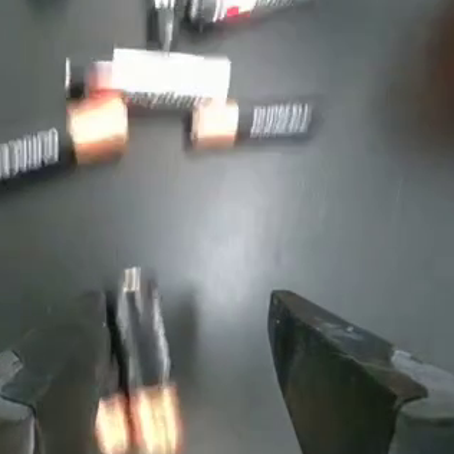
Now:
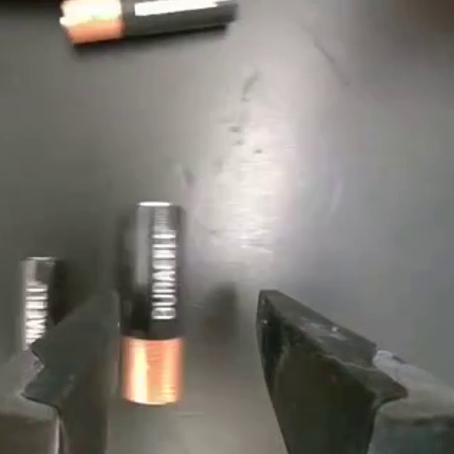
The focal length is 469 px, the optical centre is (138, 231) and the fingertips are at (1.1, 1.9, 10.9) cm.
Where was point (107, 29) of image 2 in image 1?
[226, 133]
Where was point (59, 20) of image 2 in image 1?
[188, 126]
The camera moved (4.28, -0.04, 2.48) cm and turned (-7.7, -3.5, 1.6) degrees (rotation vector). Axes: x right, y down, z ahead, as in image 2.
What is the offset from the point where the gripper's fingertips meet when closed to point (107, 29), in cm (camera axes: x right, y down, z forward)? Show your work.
In image 1: (226, 133)
Lens distortion: small
Corrected for the turn = (226, 133) rotated by (7.7, 3.5, -1.6) degrees = (256, 60)
Disparity in x = 256 - 107 = 149 px
Pixels from centre = 256 - 138 = 118 px
Depth = (focal length * move right - pixels from centre * move ahead) / disparity = (469 * 4.28 - 118 * 2.48) / 149 = (2007.32 - 292.64) / 149 = 1714.68 / 149 = 11.5 cm
Right of the camera = (x - centre x) * depth / focal length = (107 - 138) * 11.5 / 469 = -0.8 cm
Down from the camera = (y - centre y) * depth / focal length = (29 - 231) * 11.5 / 469 = -5.0 cm
Offset = (right, down, depth) - fingertips = (-0.8, -5.0, 11.5) - (1.1, 1.9, 10.9) = (-1.9, -6.9, 0.6) cm
Would closing now pinch that exact spot? no
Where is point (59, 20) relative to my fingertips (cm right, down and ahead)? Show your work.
In image 1: (188, 126)
Lens distortion: small
Corrected for the turn = (188, 126) rotated by (7.7, 3.5, -1.6) degrees = (216, 54)
Disparity in x = 216 - 59 = 157 px
Pixels from centre = 216 - 138 = 78 px
Depth = (focal length * move right - pixels from centre * move ahead) / disparity = (469 * 4.28 - 78 * 2.48) / 157 = (2007.32 - 193.44) / 157 = 1813.88 / 157 = 11.6 cm
Right of the camera = (x - centre x) * depth / focal length = (59 - 138) * 11.6 / 469 = -2.0 cm
Down from the camera = (y - centre y) * depth / focal length = (20 - 231) * 11.6 / 469 = -5.2 cm
Offset = (right, down, depth) - fingertips = (-2.0, -5.2, 11.6) - (1.1, 1.9, 10.9) = (-3.1, -7.1, 0.7) cm
Would closing now pinch that exact spot? no
